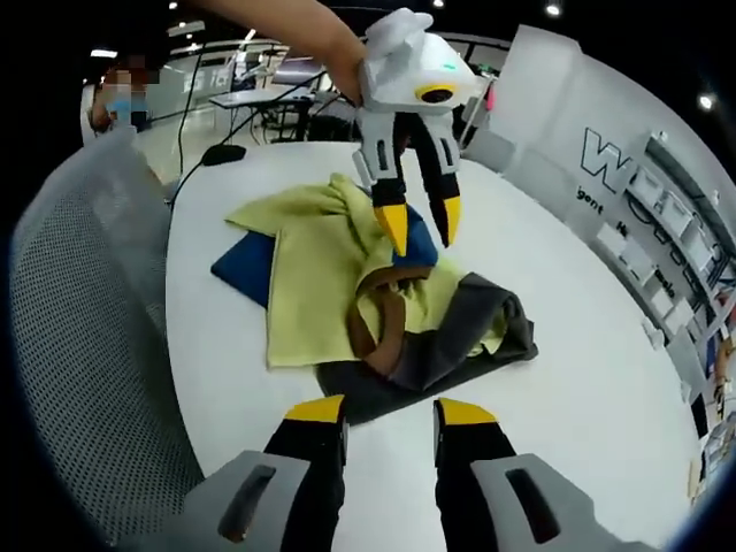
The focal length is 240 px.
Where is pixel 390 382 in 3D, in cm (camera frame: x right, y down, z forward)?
(0.6, 7.0, 17.0)

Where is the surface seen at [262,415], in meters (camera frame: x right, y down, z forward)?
(-0.079, 0.085, 0.131)

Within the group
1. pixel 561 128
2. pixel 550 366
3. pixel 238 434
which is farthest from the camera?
pixel 561 128

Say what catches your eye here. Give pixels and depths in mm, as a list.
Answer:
- blue rectangular template (245, 267): 208 mm
- white bench (576, 380): 221 mm

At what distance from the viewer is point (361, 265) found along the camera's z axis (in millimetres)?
249

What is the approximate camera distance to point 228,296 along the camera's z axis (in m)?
0.185

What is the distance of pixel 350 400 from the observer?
15.2cm

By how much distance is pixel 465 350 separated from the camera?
0.176 m

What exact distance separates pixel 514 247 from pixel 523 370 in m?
0.277

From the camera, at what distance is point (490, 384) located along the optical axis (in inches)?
7.63

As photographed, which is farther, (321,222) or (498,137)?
(498,137)

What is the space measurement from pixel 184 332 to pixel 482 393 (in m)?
0.258

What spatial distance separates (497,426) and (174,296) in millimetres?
255

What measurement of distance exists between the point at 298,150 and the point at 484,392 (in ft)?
1.929

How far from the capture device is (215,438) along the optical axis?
10.7 centimetres

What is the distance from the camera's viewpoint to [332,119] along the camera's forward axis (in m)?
2.170

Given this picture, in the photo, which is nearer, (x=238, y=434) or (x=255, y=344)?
(x=238, y=434)

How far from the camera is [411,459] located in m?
0.136
